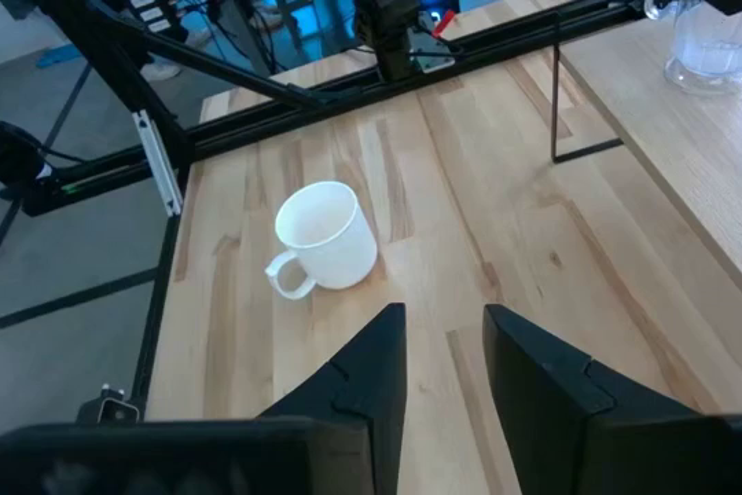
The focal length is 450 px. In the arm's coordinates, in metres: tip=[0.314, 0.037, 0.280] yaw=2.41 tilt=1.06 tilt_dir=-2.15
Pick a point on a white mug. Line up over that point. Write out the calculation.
White mug: at (322, 227)
Spot straight below the gripper: below the picture
Gap right in the picture ~ -0.165 m
Gap up in the picture ~ 0.252 m
Picture right, in the arm's axes = (cos(yaw), sin(yaw)) = (cos(2.41), sin(2.41)) = (-0.744, 0.668)
Picture up, in the arm's axes = (-sin(yaw), cos(yaw)) = (-0.668, -0.744)
Move = gap right * picture right + gap up * picture up = -0.165 * (-0.744, 0.668) + 0.252 * (-0.668, -0.744) = (-0.046, -0.298) m
Target = tip + move = (0.314, 0.037) + (-0.046, -0.298) = (0.268, -0.261) m
Length of the move = sqrt((-0.046)**2 + (-0.298)**2) = 0.302 m
Lined up already (within 0.02 m)? 0.302 >= 0.02, so no
